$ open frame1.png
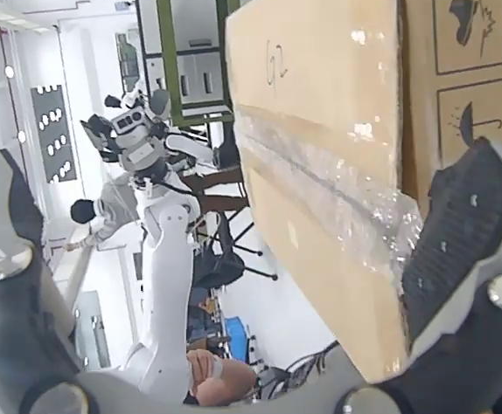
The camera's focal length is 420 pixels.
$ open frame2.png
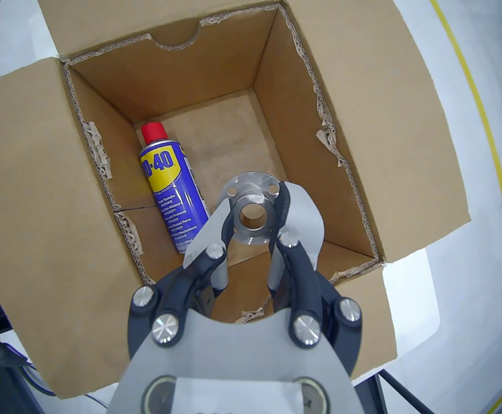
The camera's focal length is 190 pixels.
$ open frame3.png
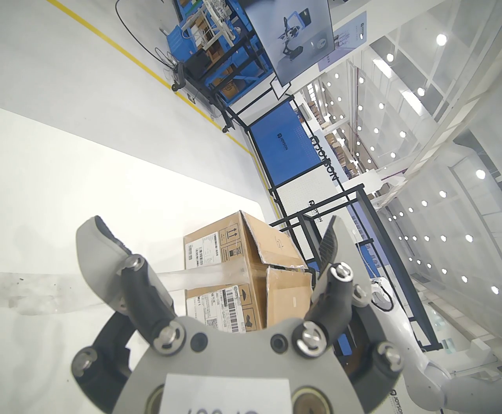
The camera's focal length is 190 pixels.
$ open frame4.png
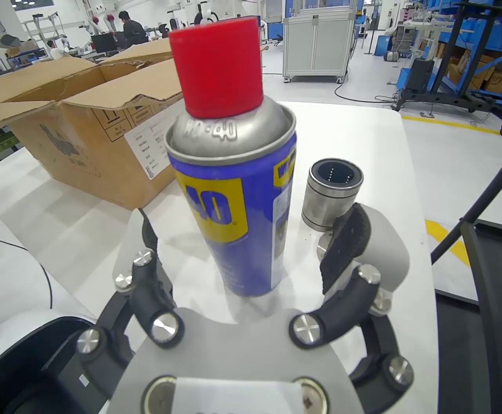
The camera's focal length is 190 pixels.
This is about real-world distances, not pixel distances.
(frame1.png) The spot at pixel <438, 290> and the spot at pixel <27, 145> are 7.62 m apart.
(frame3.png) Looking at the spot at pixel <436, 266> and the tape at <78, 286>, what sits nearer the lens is the tape at <78, 286>.
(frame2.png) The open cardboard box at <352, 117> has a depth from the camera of 0.18 m.
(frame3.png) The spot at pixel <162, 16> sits 2.83 m from the camera.
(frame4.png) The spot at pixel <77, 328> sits 0.47 m from the camera.
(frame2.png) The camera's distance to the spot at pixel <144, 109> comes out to 0.28 m.
